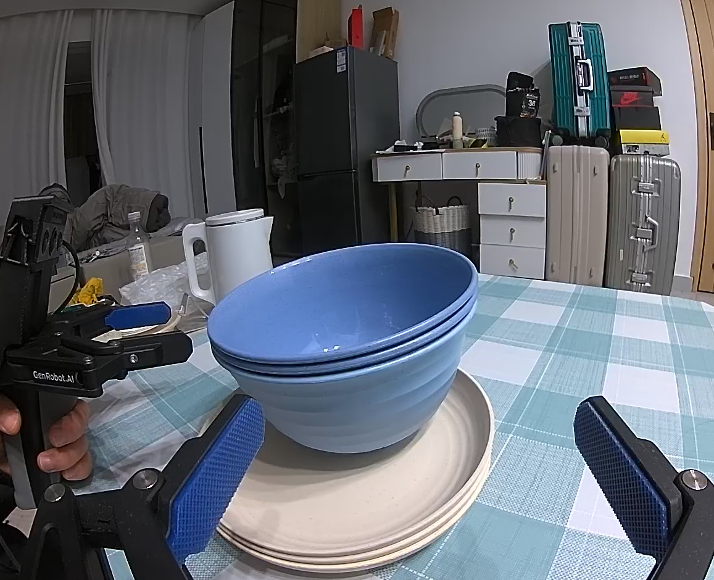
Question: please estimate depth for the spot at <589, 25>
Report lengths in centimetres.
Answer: 139 centimeters.

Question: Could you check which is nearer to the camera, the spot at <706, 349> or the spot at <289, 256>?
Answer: The spot at <706, 349>.

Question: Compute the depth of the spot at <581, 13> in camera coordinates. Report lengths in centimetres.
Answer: 174 centimeters.

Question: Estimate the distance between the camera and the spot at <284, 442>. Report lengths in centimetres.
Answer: 28 centimeters.

